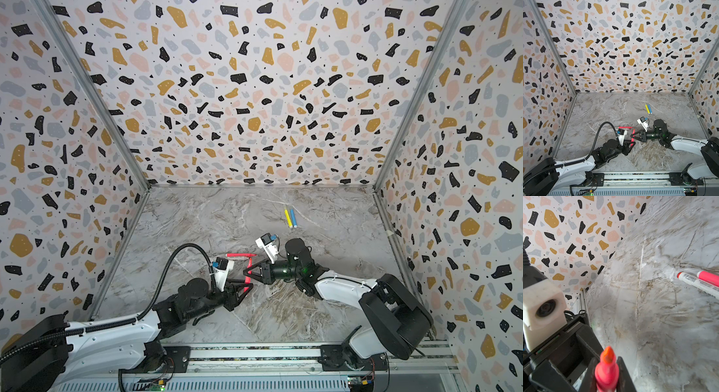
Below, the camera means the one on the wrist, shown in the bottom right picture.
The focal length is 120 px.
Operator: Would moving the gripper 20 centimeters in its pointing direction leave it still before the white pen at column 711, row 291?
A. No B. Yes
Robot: A
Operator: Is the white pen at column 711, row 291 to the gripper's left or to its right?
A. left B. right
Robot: B
